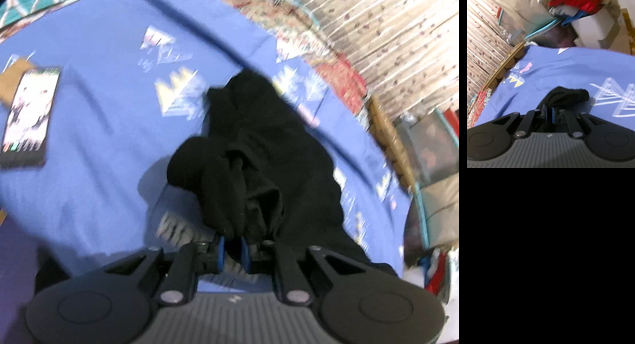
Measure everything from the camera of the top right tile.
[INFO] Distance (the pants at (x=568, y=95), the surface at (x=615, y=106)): 8 cm
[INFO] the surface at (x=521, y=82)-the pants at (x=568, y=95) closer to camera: The pants at (x=568, y=95)
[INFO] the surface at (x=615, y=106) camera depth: 12 cm
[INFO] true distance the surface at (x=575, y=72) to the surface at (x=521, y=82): 24 cm
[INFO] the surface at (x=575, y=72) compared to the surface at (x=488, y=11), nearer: The surface at (x=575, y=72)
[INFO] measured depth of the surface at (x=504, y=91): 48 cm
